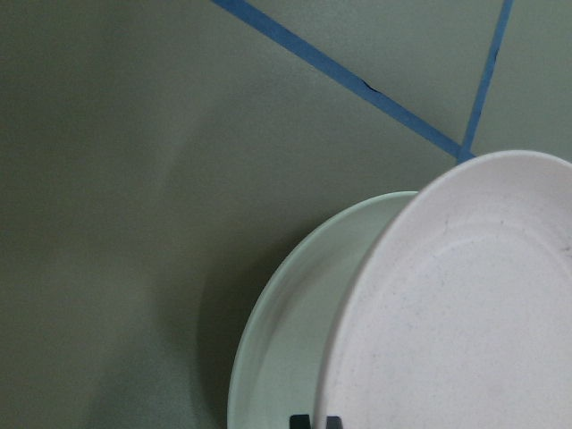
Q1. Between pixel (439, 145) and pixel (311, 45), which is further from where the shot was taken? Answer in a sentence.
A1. Pixel (439, 145) is further away.

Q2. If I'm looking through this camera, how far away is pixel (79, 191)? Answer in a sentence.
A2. The depth is 7.3in.

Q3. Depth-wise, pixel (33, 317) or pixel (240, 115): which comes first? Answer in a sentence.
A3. Pixel (33, 317) is the nearer one.

